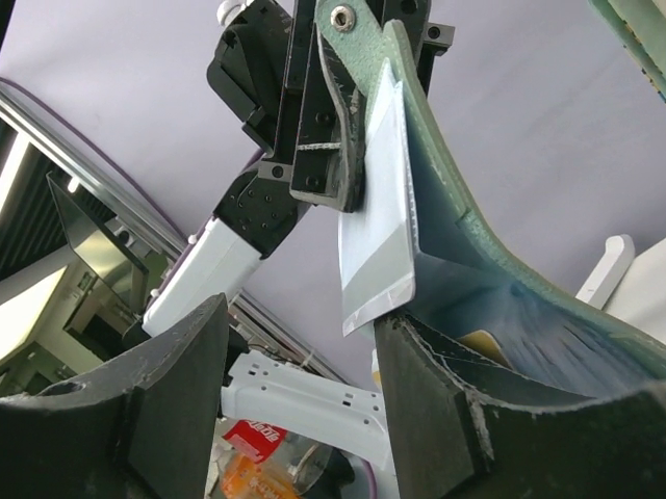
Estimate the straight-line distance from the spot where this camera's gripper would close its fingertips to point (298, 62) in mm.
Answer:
124

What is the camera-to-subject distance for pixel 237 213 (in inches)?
13.34

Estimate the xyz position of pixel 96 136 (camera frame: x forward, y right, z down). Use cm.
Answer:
(74.9, -40.9, -19.5)

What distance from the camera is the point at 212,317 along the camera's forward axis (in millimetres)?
118

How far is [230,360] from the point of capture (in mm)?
479

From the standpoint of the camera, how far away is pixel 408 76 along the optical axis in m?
0.112

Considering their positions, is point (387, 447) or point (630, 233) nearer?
point (387, 447)

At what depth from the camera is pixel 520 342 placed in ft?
0.368

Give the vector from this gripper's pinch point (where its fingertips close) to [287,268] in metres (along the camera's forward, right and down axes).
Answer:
(0.632, -0.069, 0.016)

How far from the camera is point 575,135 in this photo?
0.596m

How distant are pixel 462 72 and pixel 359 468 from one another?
636 mm

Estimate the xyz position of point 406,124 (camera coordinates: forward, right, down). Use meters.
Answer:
(0.113, 0.018, -0.031)

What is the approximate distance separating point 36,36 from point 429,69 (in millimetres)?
741

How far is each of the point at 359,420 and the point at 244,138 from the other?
448 mm

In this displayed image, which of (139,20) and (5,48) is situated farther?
(5,48)

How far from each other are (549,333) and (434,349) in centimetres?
3.3

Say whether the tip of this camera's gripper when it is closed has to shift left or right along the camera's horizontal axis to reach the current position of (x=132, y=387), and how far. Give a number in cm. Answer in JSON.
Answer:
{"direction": "left", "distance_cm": 2.2}

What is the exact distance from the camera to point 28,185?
10.979 feet

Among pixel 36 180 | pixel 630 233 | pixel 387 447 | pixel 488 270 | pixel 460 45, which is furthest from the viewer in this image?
pixel 36 180

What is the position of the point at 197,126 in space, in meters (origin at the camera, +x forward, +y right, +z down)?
(0.696, -0.214, -0.194)

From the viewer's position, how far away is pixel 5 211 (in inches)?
129.72

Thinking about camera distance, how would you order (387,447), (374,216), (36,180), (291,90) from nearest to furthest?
(374,216)
(291,90)
(387,447)
(36,180)

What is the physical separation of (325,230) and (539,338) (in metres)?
0.625

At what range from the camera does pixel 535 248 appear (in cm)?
67.3

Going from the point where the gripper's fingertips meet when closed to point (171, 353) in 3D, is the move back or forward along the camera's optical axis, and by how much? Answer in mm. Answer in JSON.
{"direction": "back", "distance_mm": 58}

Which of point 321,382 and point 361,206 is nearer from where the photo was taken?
point 361,206

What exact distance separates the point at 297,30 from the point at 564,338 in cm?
17.4
